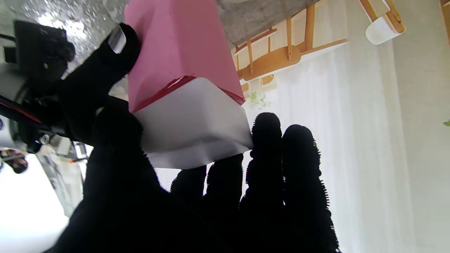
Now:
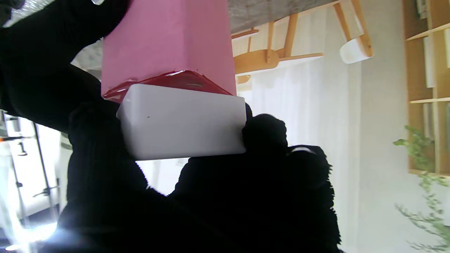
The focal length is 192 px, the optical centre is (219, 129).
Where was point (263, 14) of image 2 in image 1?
[278, 12]
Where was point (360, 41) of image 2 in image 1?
[387, 18]
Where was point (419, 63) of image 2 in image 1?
out of view
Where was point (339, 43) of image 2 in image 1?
[364, 25]
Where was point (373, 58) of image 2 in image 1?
[405, 34]
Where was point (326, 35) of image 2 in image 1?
[348, 19]
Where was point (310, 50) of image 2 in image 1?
[333, 38]
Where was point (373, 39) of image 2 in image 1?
[403, 12]
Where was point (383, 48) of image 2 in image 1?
[416, 20]
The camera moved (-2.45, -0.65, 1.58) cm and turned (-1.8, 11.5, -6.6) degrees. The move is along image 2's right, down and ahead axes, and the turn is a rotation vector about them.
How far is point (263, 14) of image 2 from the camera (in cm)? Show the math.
Same point in image 1: (278, 12)
Lens distortion: small
Without the rotation = (278, 12) rotated by (1.8, -11.5, 6.6) degrees = (251, 15)
Disparity in x = 251 − 263 = -12 px
Pixels from centre = 251 − 219 = 32 px
Depth = (focal length × move right − pixels from centre × move ahead) ÷ disparity = (192 × (-2.45) − 32 × 1.58) ÷ (-12) = (-470.4 − 50.56) ÷ (-12) = -520.96 ÷ (-12) = 43.4 cm
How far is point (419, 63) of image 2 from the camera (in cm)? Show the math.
Same point in image 1: out of view, so can't triangulate
Depth by eye ≈ 30.9 cm
